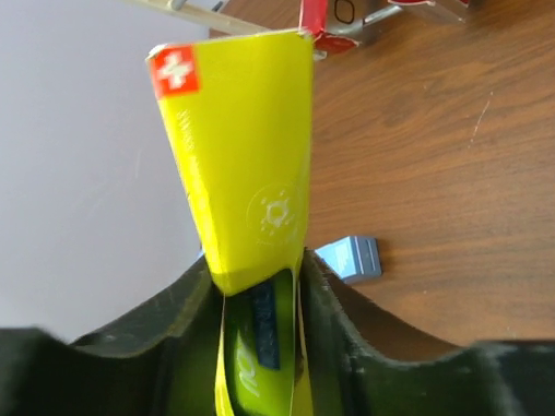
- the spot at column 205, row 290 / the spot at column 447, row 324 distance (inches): 12
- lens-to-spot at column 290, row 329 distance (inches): 5
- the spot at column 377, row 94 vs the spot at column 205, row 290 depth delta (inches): 13
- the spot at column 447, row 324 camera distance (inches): 14
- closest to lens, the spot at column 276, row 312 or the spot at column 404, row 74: spot at column 276, row 312
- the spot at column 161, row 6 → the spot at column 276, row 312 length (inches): 15
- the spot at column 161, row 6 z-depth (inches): 16
